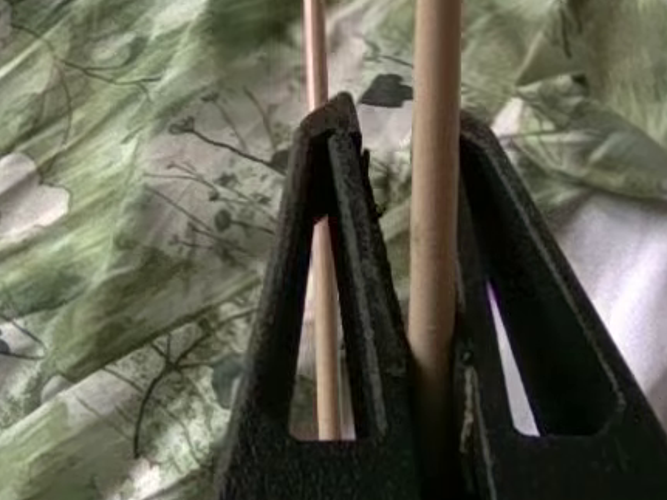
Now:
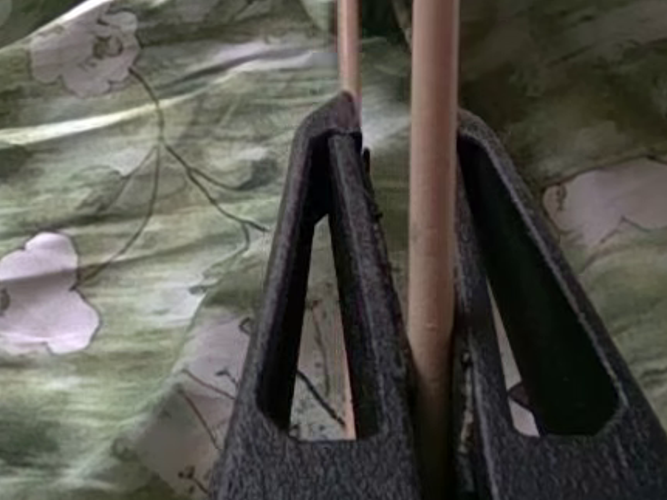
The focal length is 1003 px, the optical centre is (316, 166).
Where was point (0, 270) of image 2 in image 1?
out of view
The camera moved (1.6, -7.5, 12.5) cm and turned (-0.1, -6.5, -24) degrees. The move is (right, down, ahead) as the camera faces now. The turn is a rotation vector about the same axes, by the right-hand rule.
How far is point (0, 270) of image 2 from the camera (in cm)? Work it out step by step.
Same point in image 1: out of view, so can't triangulate
Depth by eye: about 34.7 cm
